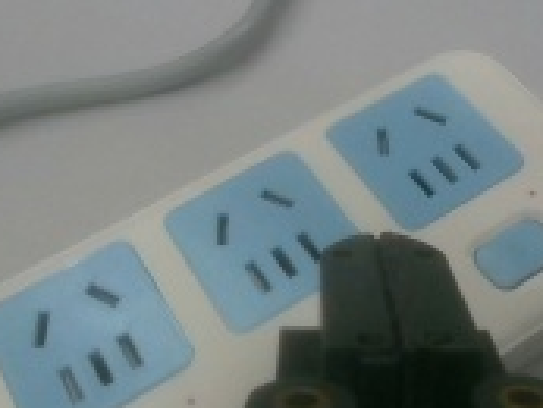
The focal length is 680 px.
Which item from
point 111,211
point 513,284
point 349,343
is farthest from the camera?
point 111,211

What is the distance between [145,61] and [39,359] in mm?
113

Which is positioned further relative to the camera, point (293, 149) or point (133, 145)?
point (133, 145)

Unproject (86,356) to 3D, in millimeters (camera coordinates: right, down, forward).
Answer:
(-37, 30, 136)

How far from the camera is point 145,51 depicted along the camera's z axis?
8.77 inches

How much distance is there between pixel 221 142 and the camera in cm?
20.2

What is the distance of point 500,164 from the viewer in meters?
0.152

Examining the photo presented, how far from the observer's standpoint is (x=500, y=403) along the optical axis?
0.068 metres

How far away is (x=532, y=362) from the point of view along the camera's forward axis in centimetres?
15.6

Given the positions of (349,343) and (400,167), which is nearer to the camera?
(349,343)

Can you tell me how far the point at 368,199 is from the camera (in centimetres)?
15.0

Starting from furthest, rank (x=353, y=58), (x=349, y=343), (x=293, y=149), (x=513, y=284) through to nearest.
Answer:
1. (x=353, y=58)
2. (x=293, y=149)
3. (x=513, y=284)
4. (x=349, y=343)

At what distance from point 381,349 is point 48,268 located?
0.094 metres

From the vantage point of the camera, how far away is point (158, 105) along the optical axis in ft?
0.693

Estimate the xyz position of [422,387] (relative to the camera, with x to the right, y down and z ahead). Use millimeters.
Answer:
(17, 21, 76)

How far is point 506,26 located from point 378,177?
9.6 cm

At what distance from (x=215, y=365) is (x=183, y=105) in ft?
0.328

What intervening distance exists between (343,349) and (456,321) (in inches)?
0.59

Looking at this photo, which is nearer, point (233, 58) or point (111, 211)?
point (111, 211)

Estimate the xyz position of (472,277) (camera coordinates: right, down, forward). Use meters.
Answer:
(0.041, 0.015, 0.137)

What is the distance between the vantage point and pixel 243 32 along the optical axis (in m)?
0.215

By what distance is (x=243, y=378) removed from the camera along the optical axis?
131 mm

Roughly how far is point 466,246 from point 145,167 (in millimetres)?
98
